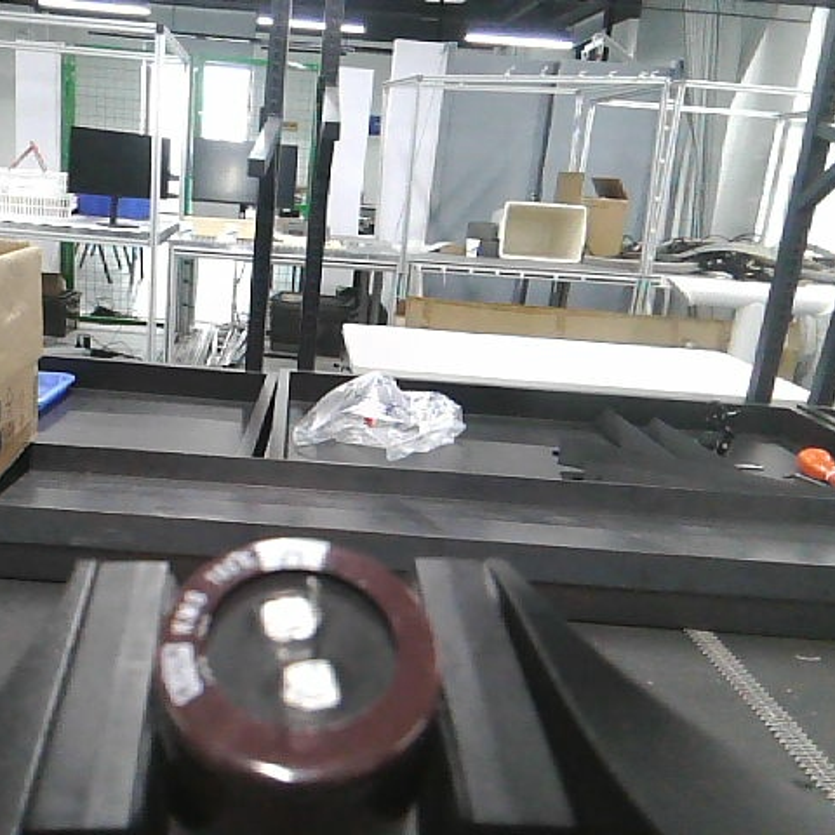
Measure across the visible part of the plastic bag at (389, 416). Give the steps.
True span: about 28.7 cm
Endpoints: (316, 405), (464, 429)
Apparent span = sqrt((464 - 316)^2 + (429 - 405)^2) = 150 px
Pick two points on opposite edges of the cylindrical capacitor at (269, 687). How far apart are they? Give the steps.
True span: about 2.7 cm
Endpoints: (157, 687), (439, 687)
Apparent span = 439 - 157 = 282 px
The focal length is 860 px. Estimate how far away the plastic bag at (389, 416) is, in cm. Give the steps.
Depth = focal length * true span / apparent span = 860 * 28.7 / 150 = 164.5 cm
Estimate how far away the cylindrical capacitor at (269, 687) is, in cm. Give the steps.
Depth = focal length * true span / apparent span = 860 * 2.7 / 282 = 8.2 cm
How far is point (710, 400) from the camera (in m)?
1.863
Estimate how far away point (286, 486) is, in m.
1.100
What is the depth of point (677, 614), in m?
0.831
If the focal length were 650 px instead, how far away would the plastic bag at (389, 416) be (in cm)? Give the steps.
Depth = focal length * true span / apparent span = 650 * 28.7 / 150 = 124.4 cm
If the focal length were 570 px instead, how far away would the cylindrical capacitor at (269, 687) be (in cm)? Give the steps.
Depth = focal length * true span / apparent span = 570 * 2.7 / 282 = 5.5 cm
